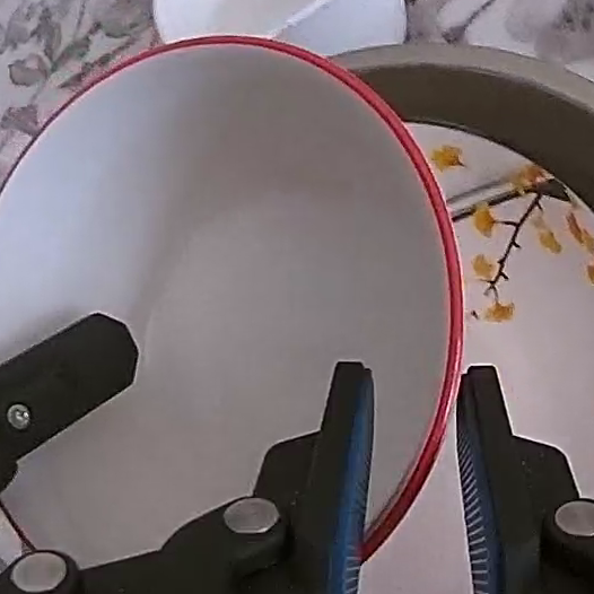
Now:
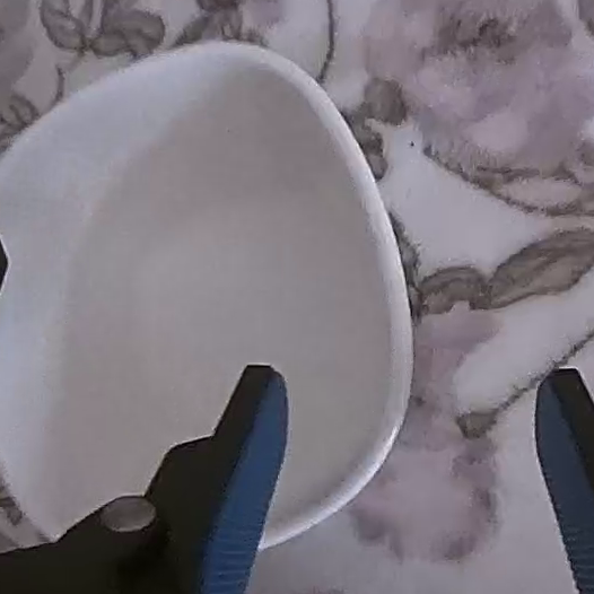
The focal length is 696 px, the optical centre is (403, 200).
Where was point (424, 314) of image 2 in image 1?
out of view
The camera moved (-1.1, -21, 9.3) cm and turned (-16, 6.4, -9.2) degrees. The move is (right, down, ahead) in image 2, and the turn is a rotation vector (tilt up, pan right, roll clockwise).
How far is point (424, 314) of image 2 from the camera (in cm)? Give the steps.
Match in image 1: out of view, so can't triangulate
Depth by eye ≈ 18.6 cm
